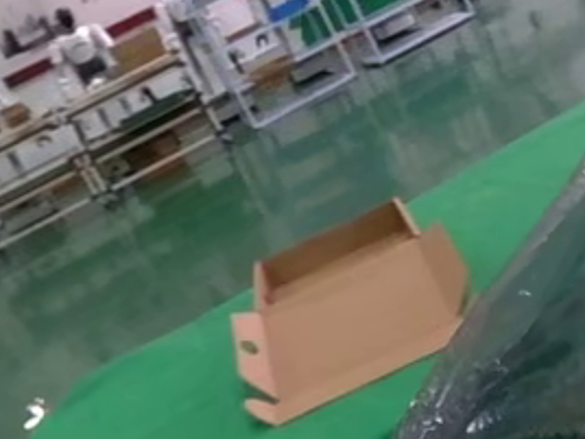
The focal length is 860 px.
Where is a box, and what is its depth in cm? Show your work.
Position in the image: (361, 300)
Endpoints: (236, 359), (457, 256)
Apparent size = √((457 − 236)² + (359 − 256)²) = 244 px
Actual size ≈ 29.5 cm
Depth = focal length × actual size / apparent size = 860 × 29.5 / 244 = 104.0 cm
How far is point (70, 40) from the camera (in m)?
7.158
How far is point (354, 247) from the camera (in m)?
1.289
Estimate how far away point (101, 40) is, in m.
7.136
